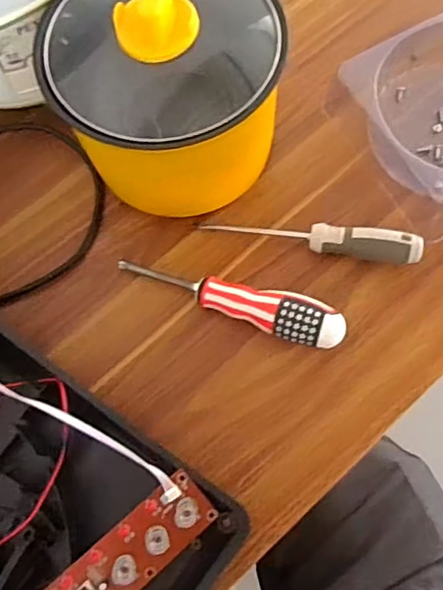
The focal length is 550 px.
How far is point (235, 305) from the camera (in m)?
0.414
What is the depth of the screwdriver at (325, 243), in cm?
44.7
